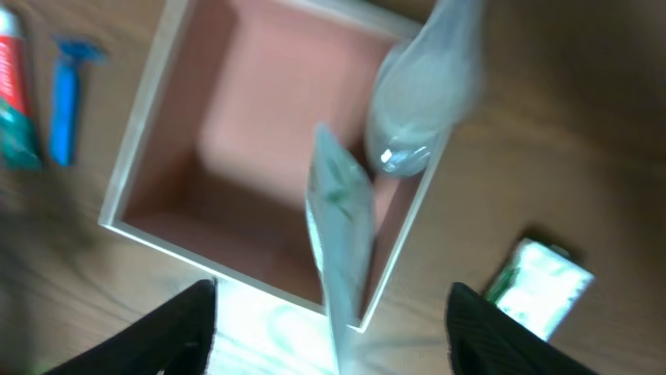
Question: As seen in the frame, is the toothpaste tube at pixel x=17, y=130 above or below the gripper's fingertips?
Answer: Above

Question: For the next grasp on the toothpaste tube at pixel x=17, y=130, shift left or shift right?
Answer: left

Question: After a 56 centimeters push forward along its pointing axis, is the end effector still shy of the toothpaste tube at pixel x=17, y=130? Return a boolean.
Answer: False

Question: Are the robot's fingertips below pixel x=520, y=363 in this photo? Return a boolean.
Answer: False

